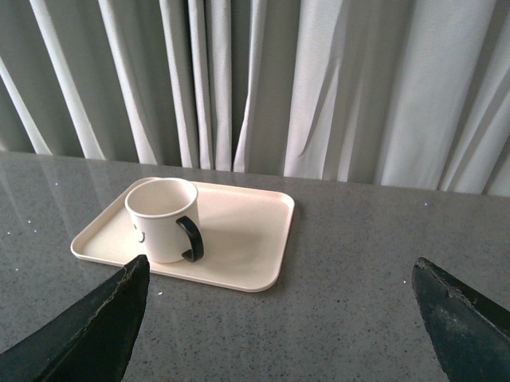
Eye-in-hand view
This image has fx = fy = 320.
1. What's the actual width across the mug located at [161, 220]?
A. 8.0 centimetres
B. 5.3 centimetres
A
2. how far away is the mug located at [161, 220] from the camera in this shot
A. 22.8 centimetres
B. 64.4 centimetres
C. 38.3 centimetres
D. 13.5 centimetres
C
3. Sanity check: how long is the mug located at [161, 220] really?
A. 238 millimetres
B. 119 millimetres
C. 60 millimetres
B
